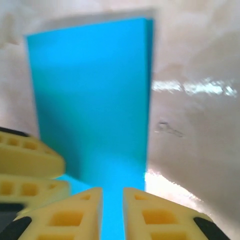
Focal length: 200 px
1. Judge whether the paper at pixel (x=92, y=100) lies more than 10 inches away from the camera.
no
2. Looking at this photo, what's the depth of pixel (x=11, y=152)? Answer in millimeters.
approx. 122 millimeters
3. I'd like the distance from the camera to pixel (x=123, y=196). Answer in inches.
approx. 3 inches
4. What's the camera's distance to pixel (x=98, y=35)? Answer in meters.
approx. 0.11 meters
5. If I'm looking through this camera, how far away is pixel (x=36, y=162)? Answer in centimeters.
approx. 13 centimeters
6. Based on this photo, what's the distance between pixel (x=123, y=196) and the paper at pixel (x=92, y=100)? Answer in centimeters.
approx. 6 centimeters
